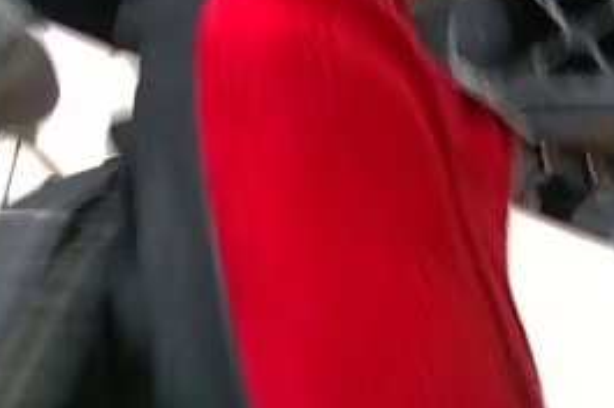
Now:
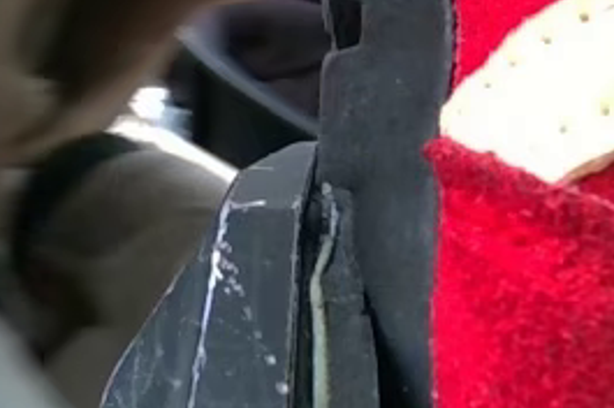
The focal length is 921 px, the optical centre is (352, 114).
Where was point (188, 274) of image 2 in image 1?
on the gripper
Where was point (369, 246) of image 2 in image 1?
moved
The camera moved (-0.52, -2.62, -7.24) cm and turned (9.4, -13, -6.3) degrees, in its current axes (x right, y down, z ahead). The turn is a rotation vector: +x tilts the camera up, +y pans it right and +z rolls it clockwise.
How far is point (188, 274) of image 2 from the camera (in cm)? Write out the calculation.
In image 1: it moves with the camera, so can't triangulate
Depth by eye ≈ 7.2 cm
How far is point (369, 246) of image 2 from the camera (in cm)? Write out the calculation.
In image 1: it moved, so can't triangulate
Depth by eye ≈ 7.4 cm
